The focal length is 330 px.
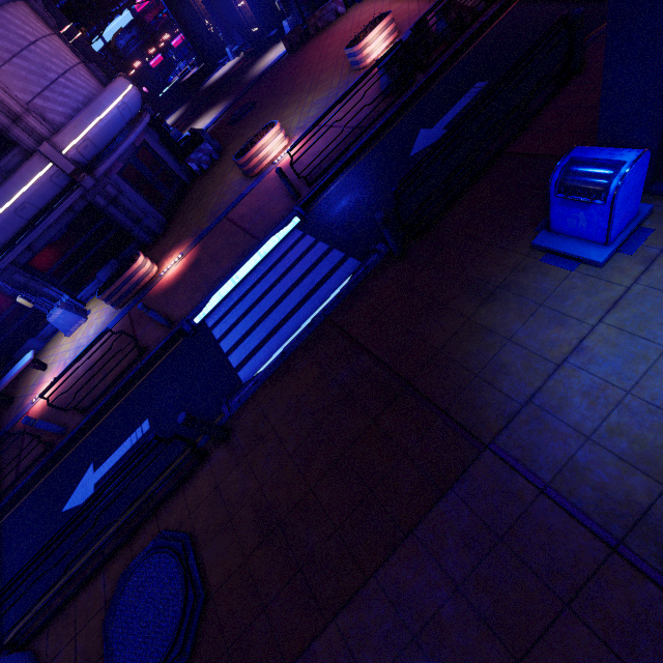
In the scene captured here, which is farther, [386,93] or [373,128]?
[386,93]

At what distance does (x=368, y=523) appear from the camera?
439 centimetres

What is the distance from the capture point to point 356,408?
5383 millimetres

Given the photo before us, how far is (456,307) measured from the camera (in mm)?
5473

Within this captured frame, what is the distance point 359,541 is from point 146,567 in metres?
3.96

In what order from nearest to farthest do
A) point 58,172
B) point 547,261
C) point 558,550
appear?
point 558,550
point 547,261
point 58,172

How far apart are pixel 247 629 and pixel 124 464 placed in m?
3.12

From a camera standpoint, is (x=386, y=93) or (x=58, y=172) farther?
(x=58, y=172)

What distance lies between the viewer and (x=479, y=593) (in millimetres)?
3496

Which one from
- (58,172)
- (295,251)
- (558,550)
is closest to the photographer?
(558,550)

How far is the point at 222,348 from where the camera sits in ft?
27.7

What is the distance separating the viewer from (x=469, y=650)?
3.31 metres

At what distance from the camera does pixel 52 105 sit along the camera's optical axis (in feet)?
38.9

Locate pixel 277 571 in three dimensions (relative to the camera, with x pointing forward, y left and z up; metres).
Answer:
(4.64, 0.76, -3.36)

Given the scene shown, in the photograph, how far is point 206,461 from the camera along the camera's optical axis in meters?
6.39

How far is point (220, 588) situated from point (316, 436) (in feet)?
8.42

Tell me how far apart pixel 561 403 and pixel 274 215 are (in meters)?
9.18

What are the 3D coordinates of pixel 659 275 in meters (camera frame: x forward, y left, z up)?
(4.25, -4.20, 0.72)

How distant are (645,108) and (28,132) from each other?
16.8 meters

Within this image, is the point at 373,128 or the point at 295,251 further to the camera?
the point at 373,128

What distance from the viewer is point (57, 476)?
29.8 feet

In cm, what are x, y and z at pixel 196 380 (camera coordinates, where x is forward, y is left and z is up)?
(826, 337, -123)

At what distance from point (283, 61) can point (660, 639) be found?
28362 millimetres
